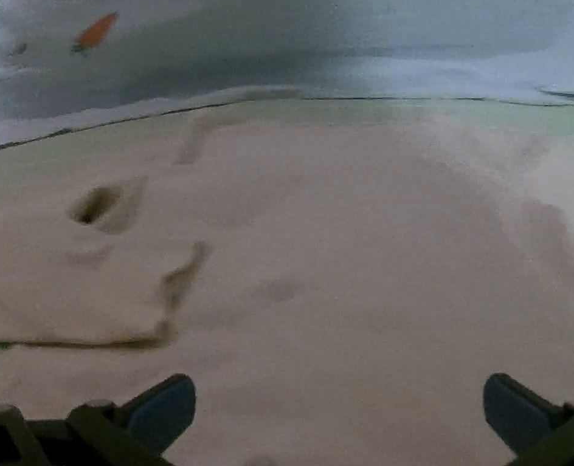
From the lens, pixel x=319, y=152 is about 369mm away.
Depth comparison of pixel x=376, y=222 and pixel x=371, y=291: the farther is pixel x=376, y=222.
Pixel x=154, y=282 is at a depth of 261mm.
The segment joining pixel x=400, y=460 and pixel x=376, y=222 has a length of 155mm.
